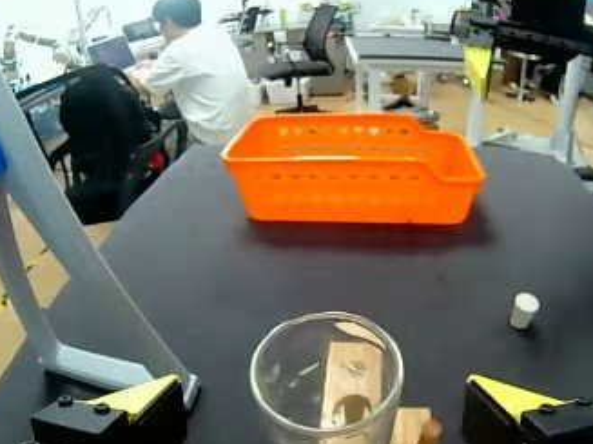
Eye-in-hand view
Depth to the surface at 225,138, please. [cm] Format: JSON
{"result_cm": 177.4}
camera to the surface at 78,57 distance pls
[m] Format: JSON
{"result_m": 2.211}
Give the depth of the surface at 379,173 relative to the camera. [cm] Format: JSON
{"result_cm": 39.2}
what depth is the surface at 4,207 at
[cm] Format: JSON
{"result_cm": 20.1}
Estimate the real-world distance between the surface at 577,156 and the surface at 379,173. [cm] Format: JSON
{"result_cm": 235.8}
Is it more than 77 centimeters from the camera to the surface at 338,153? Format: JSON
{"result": false}
